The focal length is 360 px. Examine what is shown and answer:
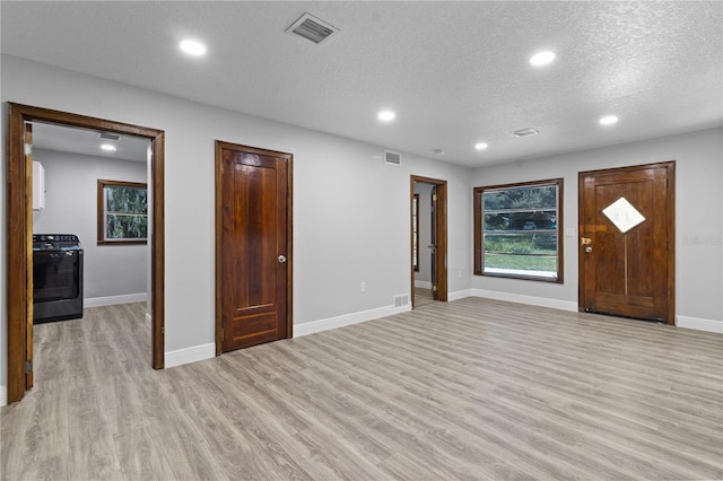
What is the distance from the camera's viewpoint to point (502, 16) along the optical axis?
7.08 feet

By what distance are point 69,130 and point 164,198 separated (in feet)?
8.06

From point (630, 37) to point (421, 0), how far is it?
150 cm

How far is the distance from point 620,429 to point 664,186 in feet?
13.4

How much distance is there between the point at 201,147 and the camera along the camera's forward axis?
3562 millimetres

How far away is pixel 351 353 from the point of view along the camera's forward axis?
369cm

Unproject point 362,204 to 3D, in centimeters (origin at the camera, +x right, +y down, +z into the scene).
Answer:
(1, -51, 504)

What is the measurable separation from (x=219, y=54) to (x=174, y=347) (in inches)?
102

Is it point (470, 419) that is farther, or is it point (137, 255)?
point (137, 255)

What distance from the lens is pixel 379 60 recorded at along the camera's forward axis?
8.90 ft

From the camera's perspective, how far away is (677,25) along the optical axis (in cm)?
224

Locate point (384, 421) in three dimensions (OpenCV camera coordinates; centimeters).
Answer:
(15, 120, 236)

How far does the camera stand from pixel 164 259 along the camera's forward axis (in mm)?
3311

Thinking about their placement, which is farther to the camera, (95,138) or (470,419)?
(95,138)

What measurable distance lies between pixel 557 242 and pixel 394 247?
2802mm

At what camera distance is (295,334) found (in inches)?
169

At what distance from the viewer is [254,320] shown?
395cm

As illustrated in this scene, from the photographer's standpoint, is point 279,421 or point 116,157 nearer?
point 279,421

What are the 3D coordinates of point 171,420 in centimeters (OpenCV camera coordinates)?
(-127, 120, 237)

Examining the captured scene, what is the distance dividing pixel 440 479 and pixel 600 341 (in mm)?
3276

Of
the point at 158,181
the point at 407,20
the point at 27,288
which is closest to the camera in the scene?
the point at 407,20

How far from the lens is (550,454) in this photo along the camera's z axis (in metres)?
1.99

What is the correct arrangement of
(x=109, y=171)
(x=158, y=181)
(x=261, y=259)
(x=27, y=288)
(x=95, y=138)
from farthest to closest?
1. (x=109, y=171)
2. (x=95, y=138)
3. (x=261, y=259)
4. (x=158, y=181)
5. (x=27, y=288)
